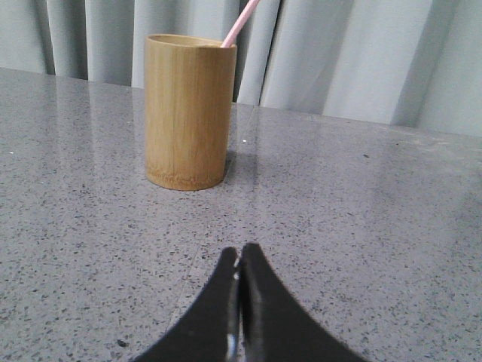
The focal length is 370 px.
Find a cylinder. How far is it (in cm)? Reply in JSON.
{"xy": [188, 112], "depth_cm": 31.0}
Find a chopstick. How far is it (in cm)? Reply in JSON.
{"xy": [241, 23], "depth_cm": 33.7}
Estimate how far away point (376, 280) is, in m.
0.26
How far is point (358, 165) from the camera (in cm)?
45.7
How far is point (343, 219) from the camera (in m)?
0.33
